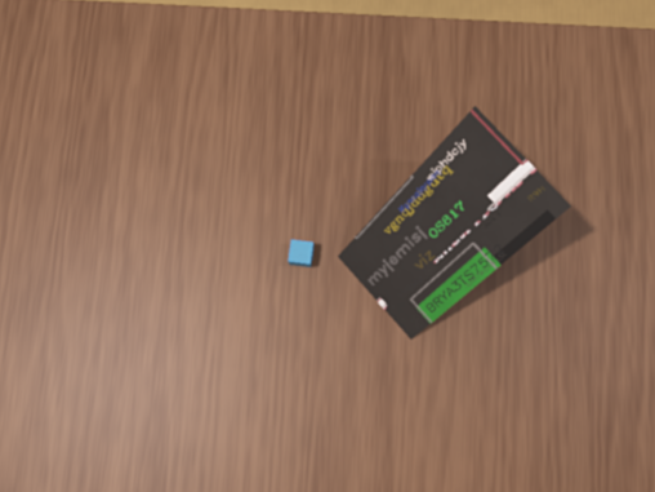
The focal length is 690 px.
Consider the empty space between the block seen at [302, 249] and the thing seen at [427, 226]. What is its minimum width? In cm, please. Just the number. 2
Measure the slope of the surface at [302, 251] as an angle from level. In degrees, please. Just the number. 0
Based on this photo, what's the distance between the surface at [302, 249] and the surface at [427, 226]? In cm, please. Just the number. 11
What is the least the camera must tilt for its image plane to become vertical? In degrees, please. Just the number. 80
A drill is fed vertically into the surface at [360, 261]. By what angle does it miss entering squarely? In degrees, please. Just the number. 47
